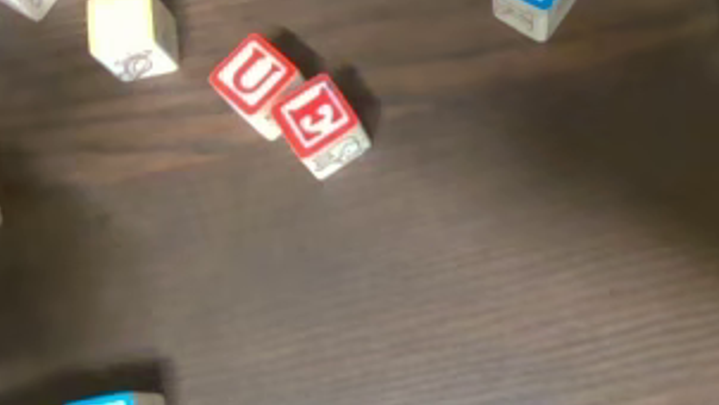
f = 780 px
Question: Suppose a straight sweep across the picture passes the pale yellow-faced cube @ (132, 25) and then the red-lettered cube @ (317, 120). Does it end on the right or left side?
Answer: right

Question: Looking from the camera, where would a wedge on the pale yellow-faced cube @ (132, 25) stop it from drifting sideways into the red-lettered cube @ (317, 120), left or right?
Answer: right

Question: With y pointing up, when moving the mouse from the pale yellow-faced cube @ (132, 25) to the red-lettered cube @ (317, 120), is the vertical offset negative or positive?
Answer: negative

